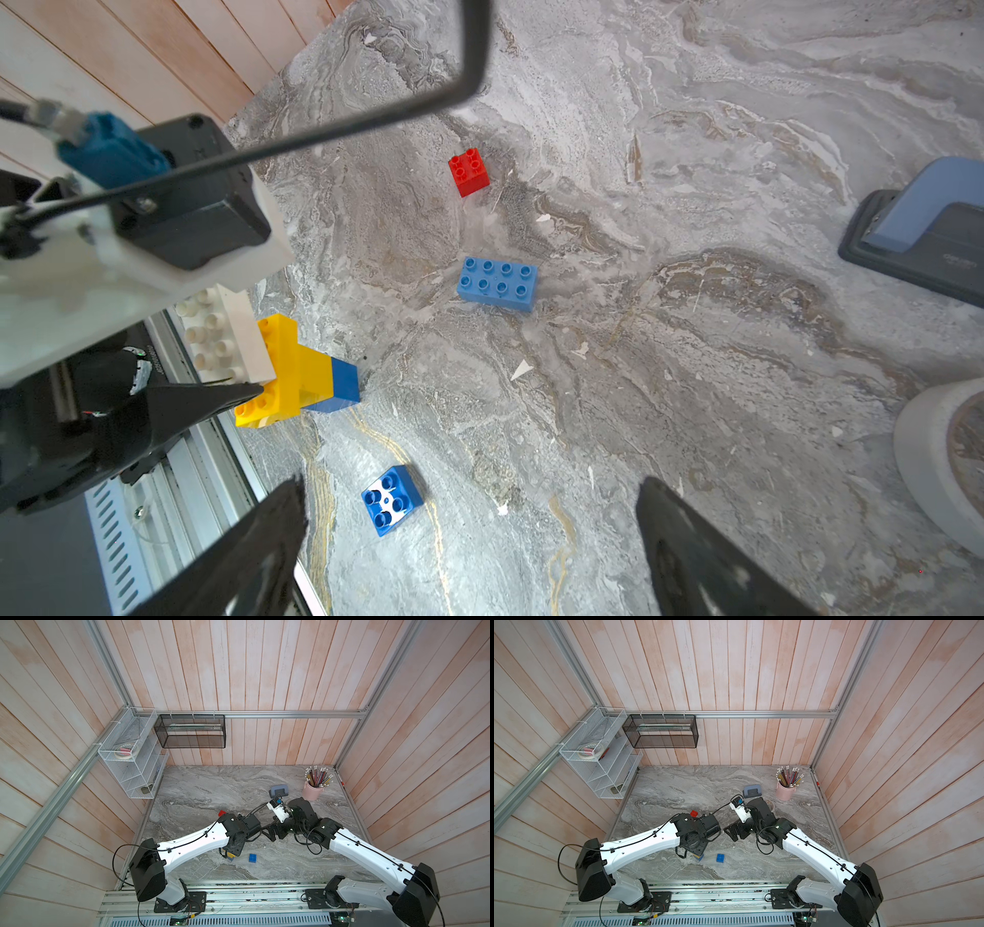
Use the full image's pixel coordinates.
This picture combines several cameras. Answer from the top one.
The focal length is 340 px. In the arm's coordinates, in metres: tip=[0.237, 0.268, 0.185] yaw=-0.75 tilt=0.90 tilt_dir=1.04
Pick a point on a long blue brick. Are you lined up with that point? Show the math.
Long blue brick: pixel (497, 283)
Where the gripper would land, going straight down: (536, 479)
Offset right in the image ≈ -0.021 m
Offset up in the image ≈ 0.139 m
Image right, in the arm's axes = (cos(yaw), sin(yaw)) = (cos(-0.75), sin(-0.75)) = (0.732, -0.682)
Image up, in the arm's axes = (-sin(yaw), cos(yaw)) = (0.682, 0.732)
Move = offset right * image right + offset up * image up = -0.021 * (0.732, -0.682) + 0.139 * (0.682, 0.732) = (0.079, 0.116) m
Goal = tip + move = (0.237, 0.268) + (0.079, 0.116) = (0.316, 0.384) m
Length of the move = sqrt(0.079^2 + 0.116^2) = 0.140 m
Lined up (within 0.02 m)? 0.140 >= 0.02, so no
